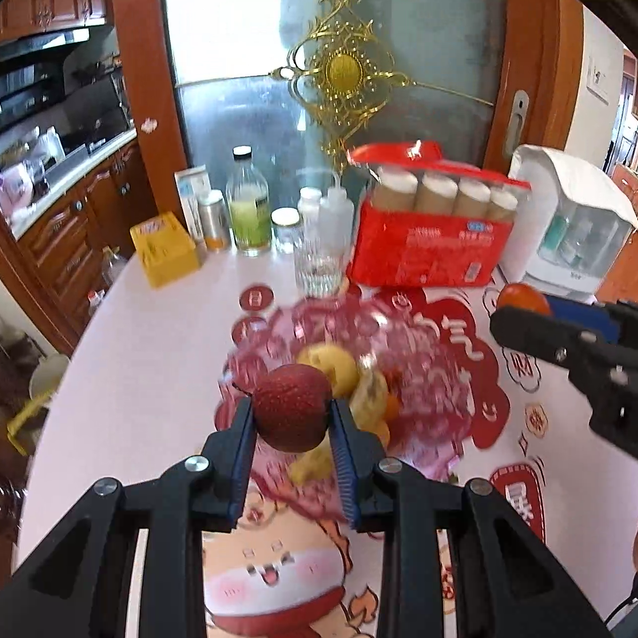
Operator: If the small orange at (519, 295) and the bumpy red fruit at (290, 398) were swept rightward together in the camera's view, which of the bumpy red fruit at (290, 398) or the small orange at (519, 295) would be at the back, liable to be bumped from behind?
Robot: The bumpy red fruit
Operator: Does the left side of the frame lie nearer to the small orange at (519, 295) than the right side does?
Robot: No
